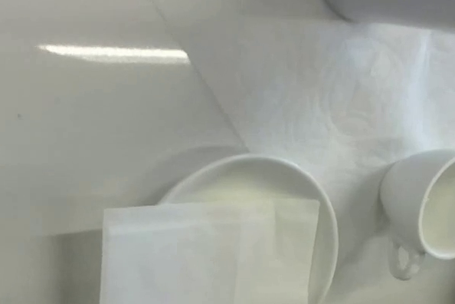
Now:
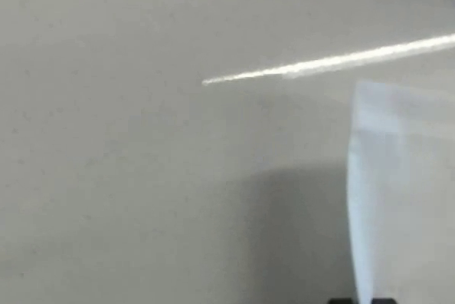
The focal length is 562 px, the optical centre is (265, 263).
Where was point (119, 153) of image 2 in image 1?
[12, 212]
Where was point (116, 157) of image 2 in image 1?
[9, 214]
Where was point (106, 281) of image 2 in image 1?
out of view
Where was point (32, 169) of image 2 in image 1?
out of view
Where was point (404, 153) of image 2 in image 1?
[201, 231]
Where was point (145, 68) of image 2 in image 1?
[37, 163]
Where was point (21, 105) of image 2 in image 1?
out of view
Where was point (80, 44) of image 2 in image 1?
out of view
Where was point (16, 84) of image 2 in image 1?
out of view
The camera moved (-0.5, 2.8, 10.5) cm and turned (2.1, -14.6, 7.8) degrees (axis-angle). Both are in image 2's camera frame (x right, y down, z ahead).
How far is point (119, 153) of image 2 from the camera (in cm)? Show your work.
In image 1: (12, 212)
Lens distortion: small
With the camera's turn undone = (12, 212) rotated by (-2.1, 14.6, -7.8) degrees = (167, 259)
Shift in y = 259 - 153 = 106 px
Pixels from centre = 259 - 263 = -4 px
Depth = (focal length * move down - pixels from centre * move ahead) / shift = (562 * 2.8 - (-4) * 10.5) / 106 = (1573.6 - (-42)) / 106 = 1615.6 / 106 = 15.2 cm
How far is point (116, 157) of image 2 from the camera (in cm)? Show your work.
In image 1: (9, 214)
Lens distortion: small
With the camera's turn undone = (9, 214) rotated by (-2.1, 14.6, -7.8) degrees = (164, 261)
Shift in y = 261 - 157 = 104 px
Pixels from centre = 261 - 263 = -2 px
Depth = (focal length * move down - pixels from centre * move ahead) / shift = (562 * 2.8 - (-2) * 10.5) / 104 = (1573.6 - (-21)) / 104 = 1594.6 / 104 = 15.3 cm
